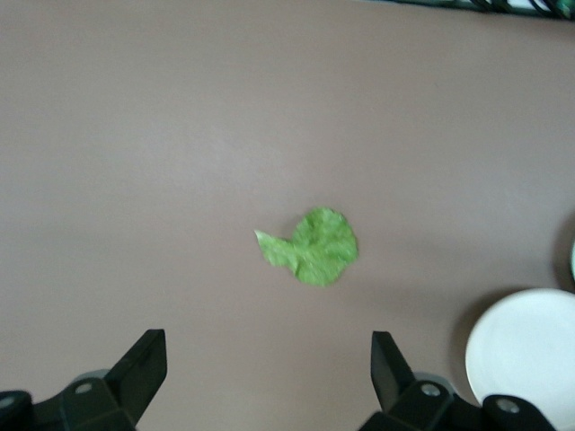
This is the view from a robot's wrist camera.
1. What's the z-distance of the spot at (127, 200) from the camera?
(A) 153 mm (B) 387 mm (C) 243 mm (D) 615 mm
(D)
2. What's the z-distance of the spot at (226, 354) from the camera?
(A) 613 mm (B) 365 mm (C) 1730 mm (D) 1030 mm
(A)
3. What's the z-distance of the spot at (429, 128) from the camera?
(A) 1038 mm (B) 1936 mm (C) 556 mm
(C)
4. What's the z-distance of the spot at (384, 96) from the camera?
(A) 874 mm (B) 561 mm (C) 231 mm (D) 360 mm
(B)
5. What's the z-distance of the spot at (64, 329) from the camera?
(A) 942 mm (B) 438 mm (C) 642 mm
(C)
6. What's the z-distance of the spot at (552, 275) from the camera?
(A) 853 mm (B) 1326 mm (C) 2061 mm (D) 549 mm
(D)
